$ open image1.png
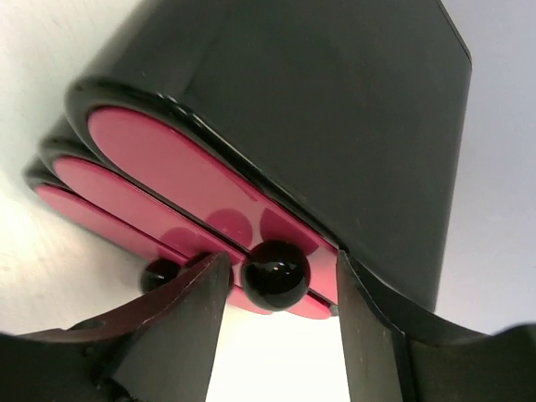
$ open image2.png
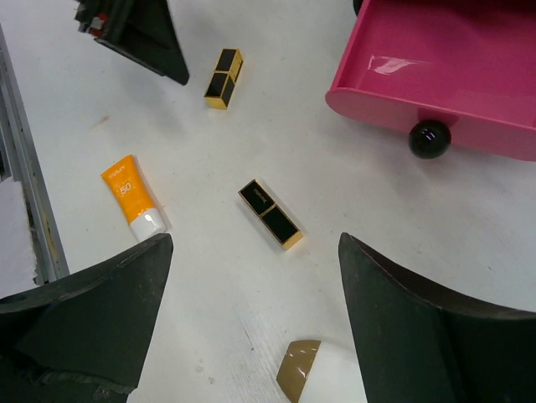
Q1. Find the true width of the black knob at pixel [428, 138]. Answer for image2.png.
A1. Around 30 millimetres.

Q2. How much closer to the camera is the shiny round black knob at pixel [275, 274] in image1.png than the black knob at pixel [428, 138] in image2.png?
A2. 100 millimetres.

